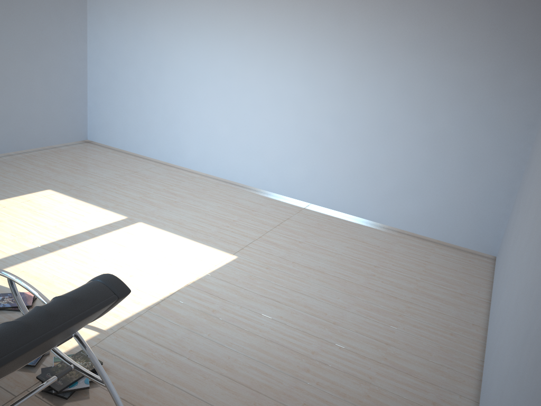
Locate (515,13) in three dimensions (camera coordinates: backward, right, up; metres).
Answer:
(-4.62, 2.41, 1.87)

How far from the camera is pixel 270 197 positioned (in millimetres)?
6301

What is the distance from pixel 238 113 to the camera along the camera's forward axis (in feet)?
20.7

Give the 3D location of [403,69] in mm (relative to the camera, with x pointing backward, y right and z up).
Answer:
(-5218, 1486, 1486)

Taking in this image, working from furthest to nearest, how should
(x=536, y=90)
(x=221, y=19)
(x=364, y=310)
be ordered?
(x=221, y=19), (x=536, y=90), (x=364, y=310)

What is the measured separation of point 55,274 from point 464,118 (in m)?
4.31

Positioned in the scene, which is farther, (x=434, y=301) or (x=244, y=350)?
(x=434, y=301)

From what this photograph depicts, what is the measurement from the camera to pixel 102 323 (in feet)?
10.8

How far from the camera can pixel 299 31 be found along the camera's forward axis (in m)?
5.66

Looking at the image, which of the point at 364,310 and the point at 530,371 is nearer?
the point at 530,371

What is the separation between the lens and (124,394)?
2.70 metres

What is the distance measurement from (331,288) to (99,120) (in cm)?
512

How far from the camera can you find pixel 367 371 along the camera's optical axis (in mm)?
3167

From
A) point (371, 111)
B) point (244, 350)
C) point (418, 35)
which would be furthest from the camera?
point (371, 111)

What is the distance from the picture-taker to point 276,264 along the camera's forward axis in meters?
4.49

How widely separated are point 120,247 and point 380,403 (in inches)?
106

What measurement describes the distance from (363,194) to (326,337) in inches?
105

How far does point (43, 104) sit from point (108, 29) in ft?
4.80

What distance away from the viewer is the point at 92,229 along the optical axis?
4687 millimetres

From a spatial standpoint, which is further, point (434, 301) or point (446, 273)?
point (446, 273)

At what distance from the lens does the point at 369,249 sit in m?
5.09

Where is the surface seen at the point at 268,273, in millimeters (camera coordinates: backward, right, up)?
(-4288, -17, -645)

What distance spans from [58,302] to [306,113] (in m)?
4.48
